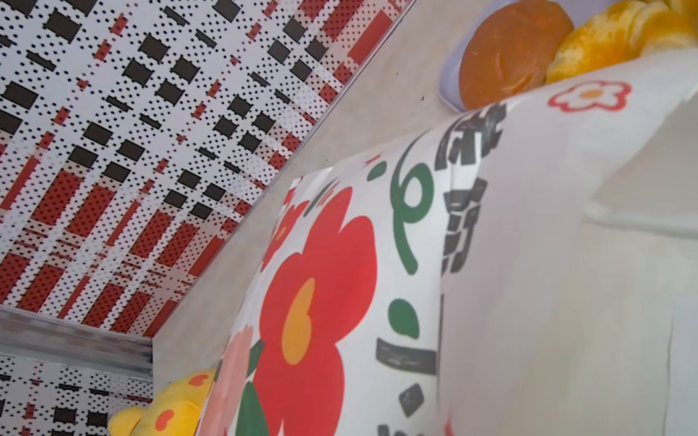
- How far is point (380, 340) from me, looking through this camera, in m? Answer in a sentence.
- From the look of it, point (380, 340) is 0.117 metres from the camera.
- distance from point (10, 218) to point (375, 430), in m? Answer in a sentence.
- The actual distance between point (10, 218) and point (375, 430) is close to 0.604 metres.
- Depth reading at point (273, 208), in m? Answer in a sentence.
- From the viewpoint of this photo, point (273, 208) is 0.572 metres away.
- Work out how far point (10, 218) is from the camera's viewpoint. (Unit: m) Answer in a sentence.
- From the viewpoint of this photo, point (10, 218) is 0.583 metres away.
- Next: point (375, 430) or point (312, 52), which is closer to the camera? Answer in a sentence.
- Of point (375, 430) and point (312, 52), the camera is closer to point (375, 430).
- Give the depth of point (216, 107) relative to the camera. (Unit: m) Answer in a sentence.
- The camera depth at point (216, 107) is 0.590 metres.
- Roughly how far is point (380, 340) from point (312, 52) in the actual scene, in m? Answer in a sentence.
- The vector from point (380, 340) to point (312, 52) has a length of 0.522 metres.
